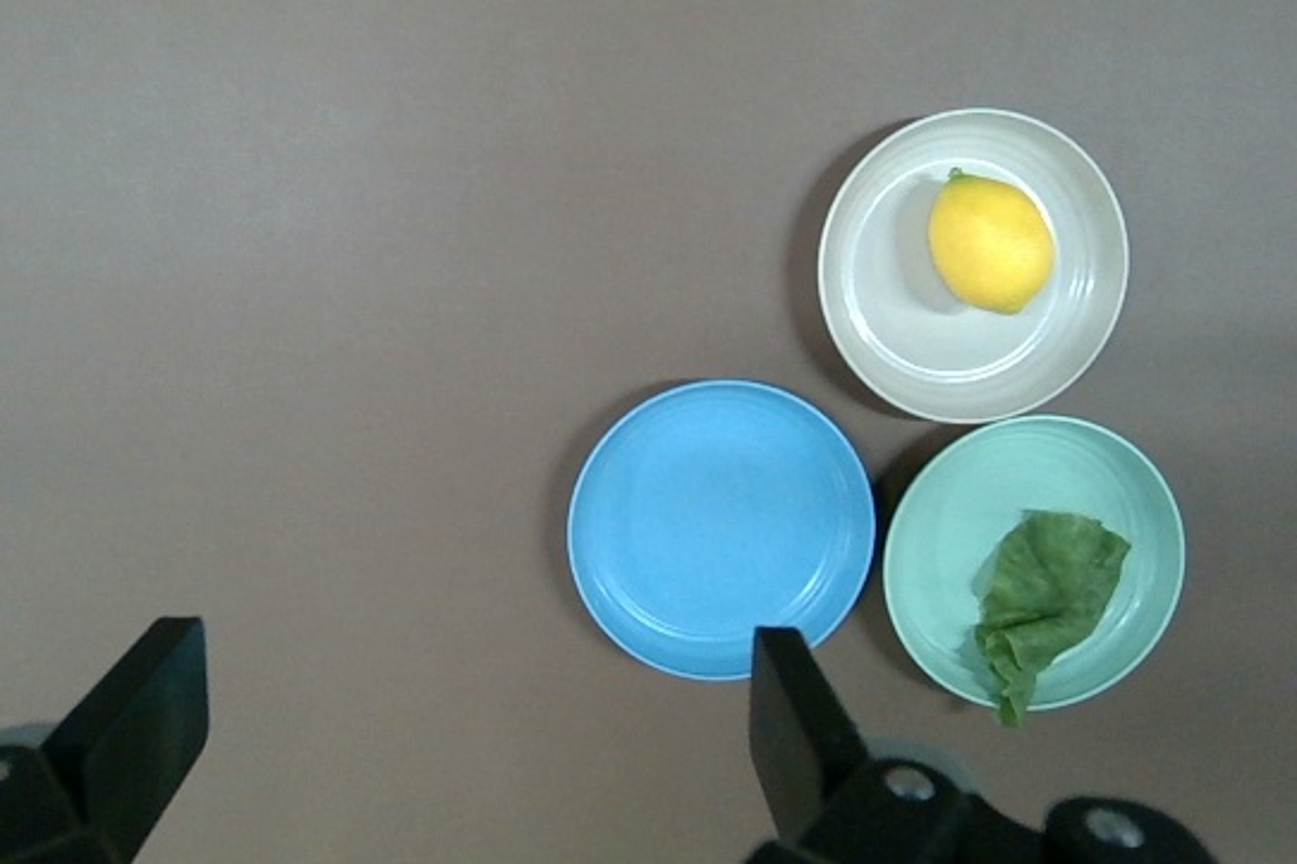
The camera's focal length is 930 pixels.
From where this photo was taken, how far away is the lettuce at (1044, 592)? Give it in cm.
60.5 centimetres
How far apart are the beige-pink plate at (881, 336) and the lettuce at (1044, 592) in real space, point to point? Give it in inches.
8.0 inches
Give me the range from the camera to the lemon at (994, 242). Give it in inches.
21.5 inches
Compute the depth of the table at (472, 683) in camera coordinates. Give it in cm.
62.8 centimetres
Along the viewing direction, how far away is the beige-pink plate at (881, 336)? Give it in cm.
59.8 centimetres
